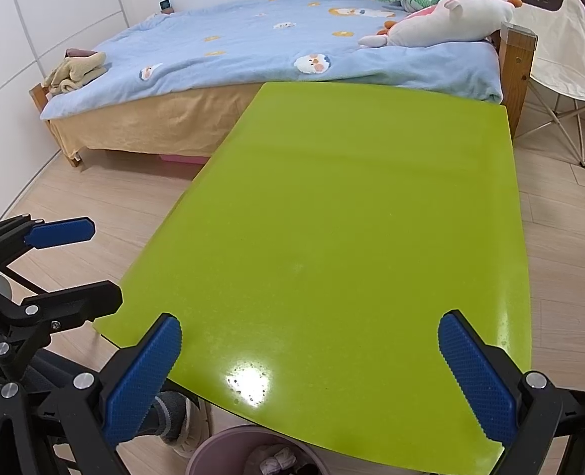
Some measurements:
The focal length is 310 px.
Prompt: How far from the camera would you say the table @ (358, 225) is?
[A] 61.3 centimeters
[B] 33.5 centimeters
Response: [B]

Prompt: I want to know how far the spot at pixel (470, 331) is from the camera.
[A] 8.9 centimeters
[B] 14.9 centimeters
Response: [A]

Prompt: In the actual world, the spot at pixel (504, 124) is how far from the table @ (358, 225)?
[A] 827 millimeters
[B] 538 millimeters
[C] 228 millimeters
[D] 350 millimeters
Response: [D]

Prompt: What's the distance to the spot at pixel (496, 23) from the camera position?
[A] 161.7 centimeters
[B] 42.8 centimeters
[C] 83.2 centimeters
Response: [B]

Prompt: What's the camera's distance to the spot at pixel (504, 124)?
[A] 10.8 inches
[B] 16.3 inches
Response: [B]

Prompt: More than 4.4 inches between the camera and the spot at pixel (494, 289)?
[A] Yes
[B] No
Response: [A]

